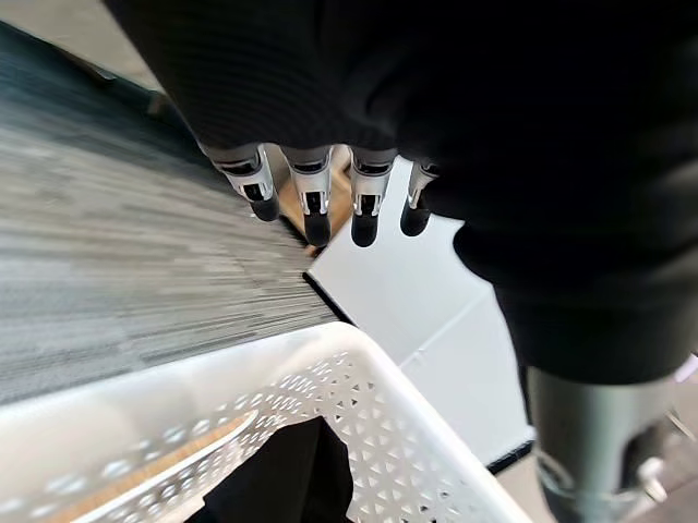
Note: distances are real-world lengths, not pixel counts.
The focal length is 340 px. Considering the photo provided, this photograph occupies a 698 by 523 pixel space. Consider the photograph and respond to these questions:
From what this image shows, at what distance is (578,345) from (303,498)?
0.291 feet

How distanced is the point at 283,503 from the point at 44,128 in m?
1.316

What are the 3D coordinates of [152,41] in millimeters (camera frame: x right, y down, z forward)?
(-38, -44, 63)

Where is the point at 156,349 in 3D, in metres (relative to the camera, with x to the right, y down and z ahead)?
(-0.424, 0.143, 0.727)

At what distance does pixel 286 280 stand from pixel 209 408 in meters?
1.146

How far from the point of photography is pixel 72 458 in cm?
12.2

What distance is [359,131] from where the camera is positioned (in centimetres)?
8.0

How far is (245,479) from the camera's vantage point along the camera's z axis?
101 mm

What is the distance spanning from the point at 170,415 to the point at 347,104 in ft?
0.490

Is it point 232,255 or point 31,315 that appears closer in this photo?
point 31,315

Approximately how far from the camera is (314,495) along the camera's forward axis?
0.379 feet

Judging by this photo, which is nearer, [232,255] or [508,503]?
[508,503]

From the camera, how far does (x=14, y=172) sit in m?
0.788

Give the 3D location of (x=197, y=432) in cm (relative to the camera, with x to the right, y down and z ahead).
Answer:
(-7.5, 7.1, 16.2)

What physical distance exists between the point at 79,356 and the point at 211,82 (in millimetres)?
741

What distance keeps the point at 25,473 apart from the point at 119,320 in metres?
0.715

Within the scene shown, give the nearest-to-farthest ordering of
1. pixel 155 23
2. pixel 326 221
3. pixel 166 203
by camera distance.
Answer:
pixel 155 23, pixel 326 221, pixel 166 203

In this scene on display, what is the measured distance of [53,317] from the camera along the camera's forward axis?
633 millimetres

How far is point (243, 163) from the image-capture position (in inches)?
4.87

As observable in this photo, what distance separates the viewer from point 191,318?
2.789 feet

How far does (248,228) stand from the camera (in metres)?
1.368

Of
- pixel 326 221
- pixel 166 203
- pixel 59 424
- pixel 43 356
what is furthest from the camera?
pixel 166 203
